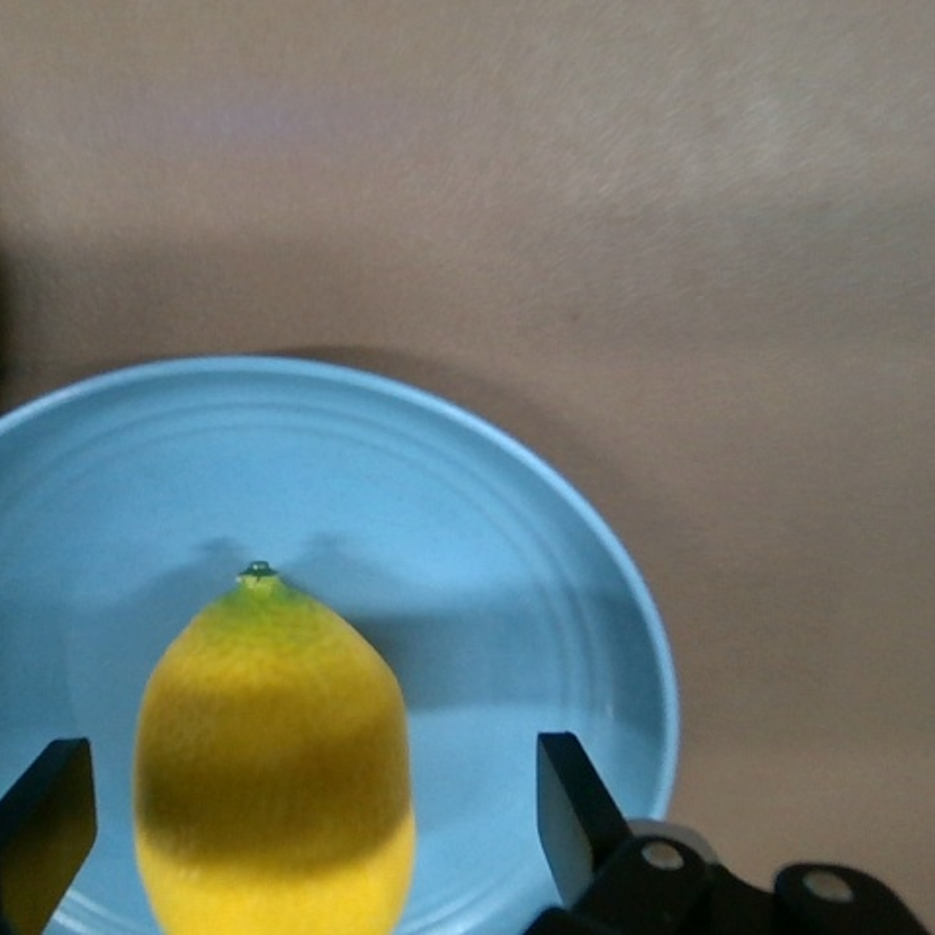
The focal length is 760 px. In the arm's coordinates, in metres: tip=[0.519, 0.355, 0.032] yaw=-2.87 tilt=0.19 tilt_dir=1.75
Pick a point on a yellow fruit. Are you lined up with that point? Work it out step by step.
Yellow fruit: at (273, 817)
Spot straight below the gripper: (317, 744)
Offset right in the picture ~ -0.006 m
Offset up in the picture ~ 0.004 m
Picture right, in the arm's axes = (cos(yaw), sin(yaw)) = (cos(-2.87), sin(-2.87)) = (-0.963, -0.268)
Picture up, in the arm's axes = (-sin(yaw), cos(yaw)) = (0.268, -0.963)
Move = offset right * picture right + offset up * picture up = -0.006 * (-0.963, -0.268) + 0.004 * (0.268, -0.963) = (0.007, -0.002) m
Goal = tip + move = (0.519, 0.355) + (0.007, -0.002) = (0.526, 0.353) m
Distance to move = sqrt(0.007**2 + (-0.002)**2) = 0.007 m
Lined up (within 0.02 m)? 0.007 < 0.02, so yes
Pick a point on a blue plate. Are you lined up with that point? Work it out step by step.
Blue plate: at (22, 593)
Spot straight below the gripper: (317, 744)
Offset right in the picture ~ -0.073 m
Offset up in the picture ~ 0.024 m
Picture right, in the arm's axes = (cos(yaw), sin(yaw)) = (cos(-2.87), sin(-2.87)) = (-0.963, -0.268)
Picture up, in the arm's axes = (-sin(yaw), cos(yaw)) = (0.268, -0.963)
Move = offset right * picture right + offset up * picture up = -0.073 * (-0.963, -0.268) + 0.024 * (0.268, -0.963) = (0.077, -0.004) m
Goal = tip + move = (0.519, 0.355) + (0.077, -0.004) = (0.596, 0.351) m
Distance to move = sqrt(0.077**2 + (-0.004)**2) = 0.077 m
Lined up (within 0.02 m)? 0.077 >= 0.02, so no
